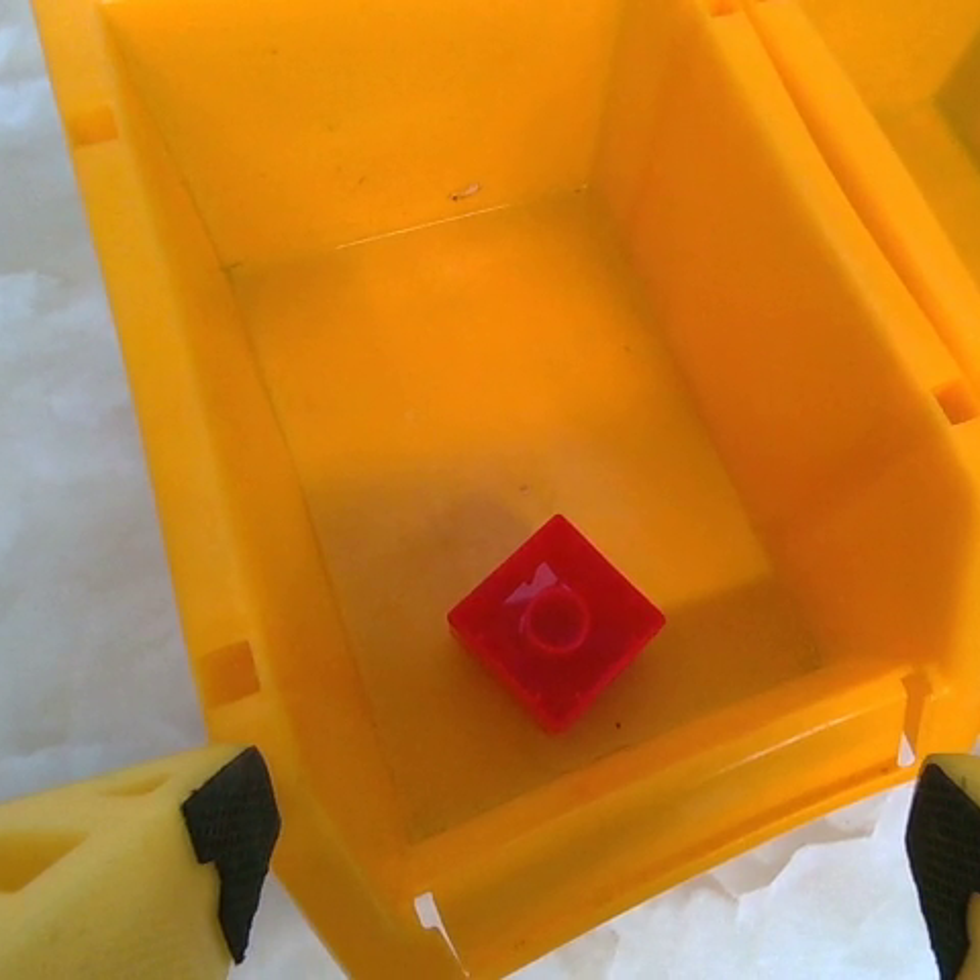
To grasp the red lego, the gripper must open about 3.2 centimeters.
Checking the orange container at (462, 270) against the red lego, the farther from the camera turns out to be the orange container.
